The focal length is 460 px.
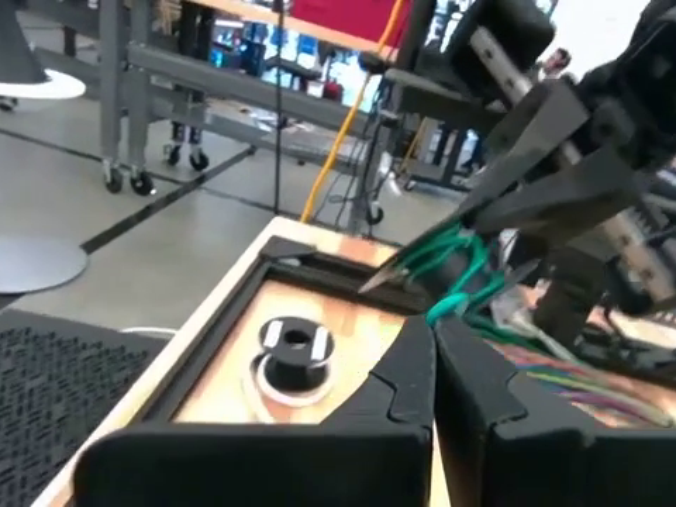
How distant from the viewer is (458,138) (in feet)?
11.361

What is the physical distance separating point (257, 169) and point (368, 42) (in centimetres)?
147.3

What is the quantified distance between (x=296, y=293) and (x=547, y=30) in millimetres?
385

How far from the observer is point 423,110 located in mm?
842

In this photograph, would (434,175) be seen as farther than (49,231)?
Yes

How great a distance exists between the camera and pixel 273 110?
6.735 feet

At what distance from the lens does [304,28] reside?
70.97 inches

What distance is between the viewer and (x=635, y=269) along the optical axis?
21.5cm

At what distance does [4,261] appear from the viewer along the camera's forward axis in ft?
5.376

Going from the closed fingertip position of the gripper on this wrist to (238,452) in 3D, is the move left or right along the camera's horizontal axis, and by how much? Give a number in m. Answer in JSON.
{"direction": "left", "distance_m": 0.029}

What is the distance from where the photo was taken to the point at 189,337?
16.32 inches

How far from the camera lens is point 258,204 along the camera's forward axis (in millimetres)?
2597

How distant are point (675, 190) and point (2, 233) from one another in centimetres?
214.2

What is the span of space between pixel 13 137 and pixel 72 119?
0.514 metres

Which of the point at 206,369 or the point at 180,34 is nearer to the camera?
the point at 206,369

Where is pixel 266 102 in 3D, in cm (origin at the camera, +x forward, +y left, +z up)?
(203.3, 30.4, 66.0)

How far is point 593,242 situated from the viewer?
1.571 feet

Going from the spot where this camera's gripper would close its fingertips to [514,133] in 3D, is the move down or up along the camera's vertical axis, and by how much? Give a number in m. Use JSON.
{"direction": "up", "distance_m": 0.081}

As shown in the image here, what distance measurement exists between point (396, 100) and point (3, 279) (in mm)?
1415

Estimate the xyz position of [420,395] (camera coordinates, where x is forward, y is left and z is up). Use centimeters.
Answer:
(6.6, -1.2, -2.1)

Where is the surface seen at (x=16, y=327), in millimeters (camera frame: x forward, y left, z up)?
(649, 427, -99)

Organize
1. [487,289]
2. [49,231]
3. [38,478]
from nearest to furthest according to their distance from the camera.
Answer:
[487,289] → [38,478] → [49,231]

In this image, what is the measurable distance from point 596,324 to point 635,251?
0.424 metres

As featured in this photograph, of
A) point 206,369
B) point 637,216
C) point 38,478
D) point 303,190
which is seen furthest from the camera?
point 303,190

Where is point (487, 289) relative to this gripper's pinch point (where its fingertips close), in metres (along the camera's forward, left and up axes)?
(0.072, -0.040, 0.006)

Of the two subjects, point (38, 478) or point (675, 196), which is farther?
point (675, 196)

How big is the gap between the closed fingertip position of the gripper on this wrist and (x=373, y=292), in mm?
444
